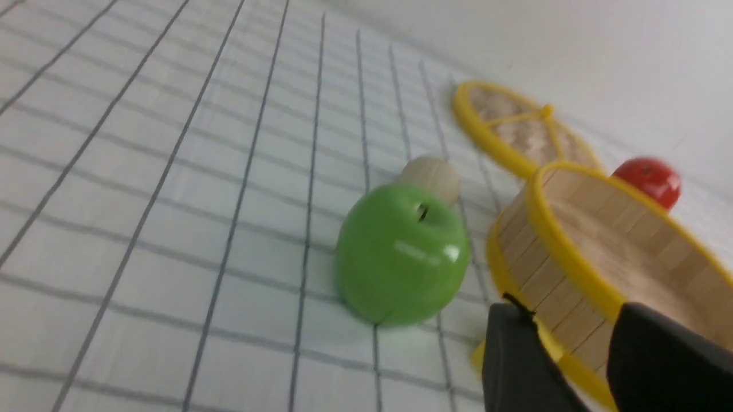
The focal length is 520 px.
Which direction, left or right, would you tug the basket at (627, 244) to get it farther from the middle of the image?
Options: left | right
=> right
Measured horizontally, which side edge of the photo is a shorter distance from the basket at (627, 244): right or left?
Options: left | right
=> right
